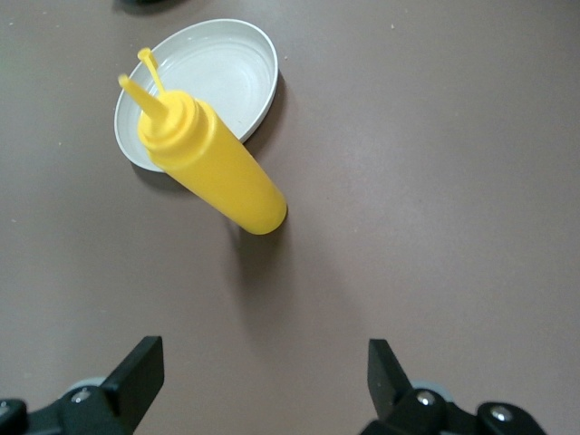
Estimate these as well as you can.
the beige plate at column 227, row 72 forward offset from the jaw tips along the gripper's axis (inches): 10
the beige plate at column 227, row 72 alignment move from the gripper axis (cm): 6 left; 20 up
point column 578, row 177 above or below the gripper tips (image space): above
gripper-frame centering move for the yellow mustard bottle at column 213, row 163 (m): 0.04 left; 0.09 up
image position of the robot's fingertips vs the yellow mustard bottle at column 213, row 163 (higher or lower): lower
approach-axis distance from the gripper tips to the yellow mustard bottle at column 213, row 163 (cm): 5
